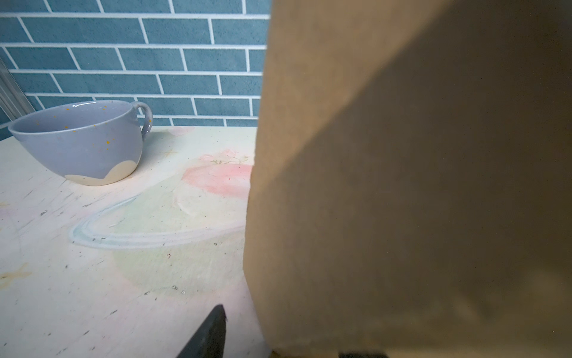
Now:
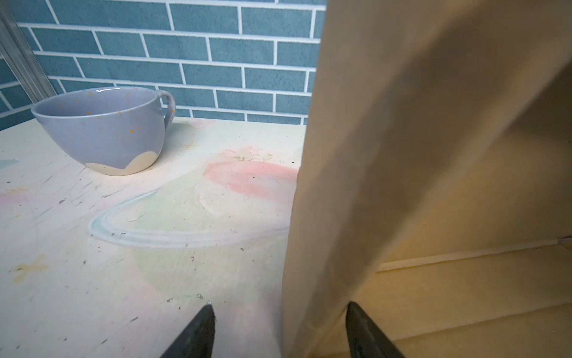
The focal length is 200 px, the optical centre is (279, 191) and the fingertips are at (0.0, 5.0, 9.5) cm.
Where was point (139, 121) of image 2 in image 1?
[114, 132]
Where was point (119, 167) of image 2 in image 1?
[98, 177]
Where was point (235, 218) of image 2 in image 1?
[210, 217]
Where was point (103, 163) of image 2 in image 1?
[82, 174]
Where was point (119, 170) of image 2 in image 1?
[99, 180]
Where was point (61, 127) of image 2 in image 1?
[38, 143]
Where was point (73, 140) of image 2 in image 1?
[51, 155]
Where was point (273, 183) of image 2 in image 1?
[247, 183]
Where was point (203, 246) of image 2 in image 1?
[179, 244]
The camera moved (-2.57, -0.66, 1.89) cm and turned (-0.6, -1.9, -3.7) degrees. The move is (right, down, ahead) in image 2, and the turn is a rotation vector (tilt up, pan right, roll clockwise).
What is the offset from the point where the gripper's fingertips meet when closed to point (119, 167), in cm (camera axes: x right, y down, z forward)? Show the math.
In image 1: (98, 177)
Lens distortion: small
With the camera's turn undone = (98, 177) rotated by (0.6, 1.9, 3.7) degrees = (111, 164)
Parallax in x = 111 − 119 = -8 px, too small to triangulate
Depth by eye ≈ 24.5 cm
Right of the camera = (x − centre x) × depth / focal length = (119 − 279) × 24.5 / 200 = -19.6 cm
Down from the camera = (y − centre y) × depth / focal length = (167 − 191) × 24.5 / 200 = -2.9 cm
From the fingertips = (right, down, depth) − fingertips = (-19.6, -2.9, 24.5) − (0.0, 5.0, 9.5) = (-19.6, -7.9, 15.0) cm
Between the fingers? no
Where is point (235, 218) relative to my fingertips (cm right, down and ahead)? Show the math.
In image 1: (210, 217)
Lens distortion: small
With the camera's turn undone = (210, 217) rotated by (0.6, 1.9, 3.7) degrees = (216, 210)
Parallax in x = 216 − 235 = -19 px
Pixels from centre = 216 − 279 = -63 px
Depth = (focal length × move right − pixels from centre × move ahead) / parallax = (200 × (-2.57) − (-63) × 1.89) / (-19) = (-514 − (-119.07)) / (-19) = -394.93 / (-19) = 20.8 cm
Right of the camera ≈ -4.6 cm
Down from the camera ≈ 2.6 cm
From the fingertips = (right, down, depth) − fingertips = (-4.6, 2.6, 20.8) − (0.0, 5.0, 9.5) = (-4.6, -2.4, 11.3) cm
Between the fingers? no
